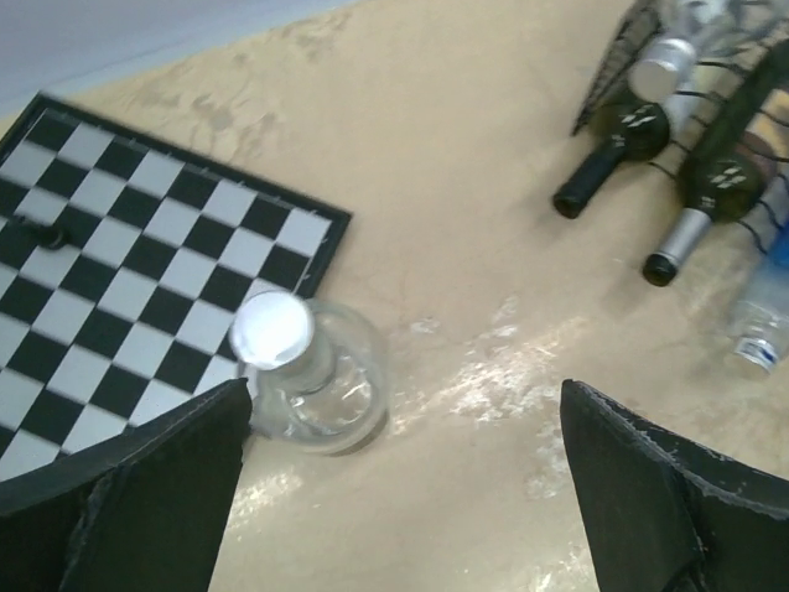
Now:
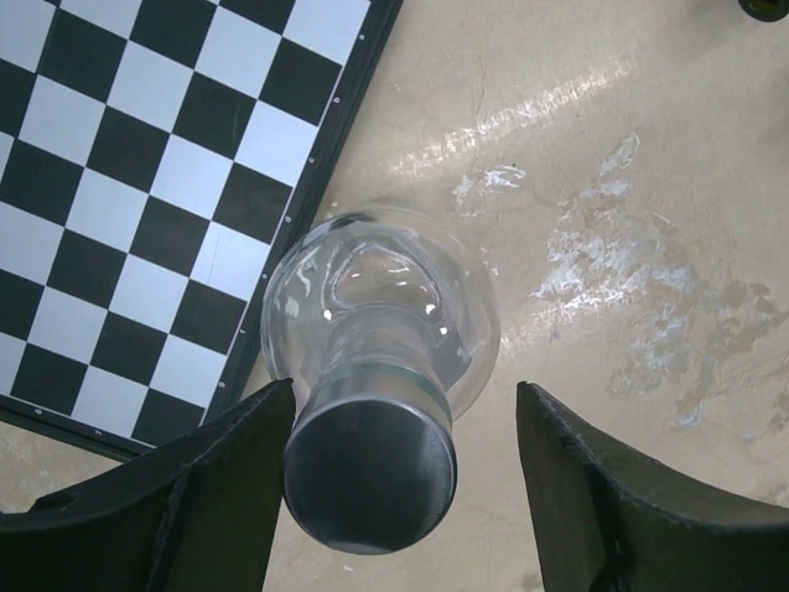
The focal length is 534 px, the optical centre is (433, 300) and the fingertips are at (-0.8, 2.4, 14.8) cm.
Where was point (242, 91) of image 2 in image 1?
[245, 273]
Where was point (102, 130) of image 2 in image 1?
[151, 299]
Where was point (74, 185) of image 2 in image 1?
[125, 334]
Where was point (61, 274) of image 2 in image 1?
[101, 394]
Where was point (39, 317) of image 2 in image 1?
[74, 429]
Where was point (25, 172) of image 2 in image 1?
[95, 326]
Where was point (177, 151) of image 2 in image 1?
[198, 310]
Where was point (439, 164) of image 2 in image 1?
[377, 319]
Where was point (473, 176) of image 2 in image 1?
[401, 327]
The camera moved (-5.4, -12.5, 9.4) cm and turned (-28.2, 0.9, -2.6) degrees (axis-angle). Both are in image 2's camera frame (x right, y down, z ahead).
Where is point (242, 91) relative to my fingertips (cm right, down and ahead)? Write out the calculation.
Same point in image 1: (245, 273)
Lens distortion: small
Without the rotation = (245, 273) rotated by (28.2, -0.9, 2.6) degrees = (211, -34)
Disparity in y = -34 - 91 = -125 px
Pixels from centre = -34 - 300 = -334 px
Depth = (focal length * move down - pixels from centre * move ahead) / disparity = (534 * (-12.5) - (-334) * 9.4) / (-125) = (-6675 - (-3139.6)) / (-125) = -3535.4 / (-125) = 28.3 cm
Right of the camera = (x - centre x) * depth / focal length = (242 - 433) * 28.3 / 534 = -10.1 cm
Down from the camera = (y - centre y) * depth / focal length = (91 - 300) * 28.3 / 534 = -11.1 cm
Offset = (right, down, depth) - fingertips = (-10.1, -11.1, 28.3) - (-0.8, 2.4, 14.8) = (-9.3, -13.5, 13.5) cm
Would the fingertips close on that exact spot? no
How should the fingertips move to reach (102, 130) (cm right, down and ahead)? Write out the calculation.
Same point in image 1: (151, 299)
Lens distortion: small
Without the rotation = (151, 299) rotated by (28.2, -0.9, 2.6) degrees = (105, -5)
Disparity in y = -5 - 130 = -135 px
Pixels from centre = -5 - 300 = -305 px
Depth = (focal length * move down - pixels from centre * move ahead) / disparity = (534 * (-12.5) - (-305) * 9.4) / (-135) = (-6675 - (-2867)) / (-135) = -3808 / (-135) = 28.2 cm
Right of the camera ~ -17.7 cm
Down from the camera ~ -9.1 cm
Offset = (right, down, depth) - fingertips = (-17.7, -9.1, 28.2) - (-0.8, 2.4, 14.8) = (-16.9, -11.5, 13.4) cm
Would the fingertips close on that exact spot? no
